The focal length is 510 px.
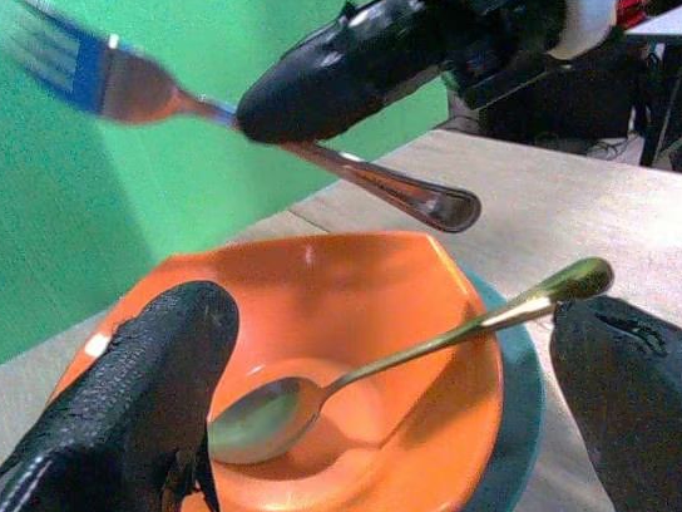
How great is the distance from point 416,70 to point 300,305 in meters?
0.15

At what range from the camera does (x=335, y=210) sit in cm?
46.7

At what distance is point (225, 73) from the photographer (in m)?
0.40

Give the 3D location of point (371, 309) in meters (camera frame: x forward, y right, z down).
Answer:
(0.269, 0.016, 0.029)

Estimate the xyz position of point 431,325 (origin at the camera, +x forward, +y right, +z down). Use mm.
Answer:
(239, 43, 33)

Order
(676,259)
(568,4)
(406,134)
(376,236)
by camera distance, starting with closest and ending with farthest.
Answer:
(568,4), (376,236), (676,259), (406,134)

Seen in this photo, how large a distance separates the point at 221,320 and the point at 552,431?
19.4cm

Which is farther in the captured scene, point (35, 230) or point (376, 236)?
point (35, 230)

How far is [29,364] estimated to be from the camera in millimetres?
345

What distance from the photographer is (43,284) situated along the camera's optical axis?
0.35 meters

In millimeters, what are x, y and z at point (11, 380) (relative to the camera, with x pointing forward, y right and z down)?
(332, -216, 82)

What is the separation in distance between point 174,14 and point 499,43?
281 mm

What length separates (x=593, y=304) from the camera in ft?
0.29

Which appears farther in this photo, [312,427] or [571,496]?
[312,427]

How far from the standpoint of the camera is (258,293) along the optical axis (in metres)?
0.29

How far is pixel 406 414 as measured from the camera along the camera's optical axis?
22.9 cm

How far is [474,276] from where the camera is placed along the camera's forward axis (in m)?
0.28

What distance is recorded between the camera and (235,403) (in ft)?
0.78

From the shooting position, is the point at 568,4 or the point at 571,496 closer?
the point at 568,4

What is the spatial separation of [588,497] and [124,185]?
345mm

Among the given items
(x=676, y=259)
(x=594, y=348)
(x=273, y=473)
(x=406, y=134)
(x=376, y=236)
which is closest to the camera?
(x=594, y=348)

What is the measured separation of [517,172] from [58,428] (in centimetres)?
46.6

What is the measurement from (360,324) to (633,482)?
0.663 ft
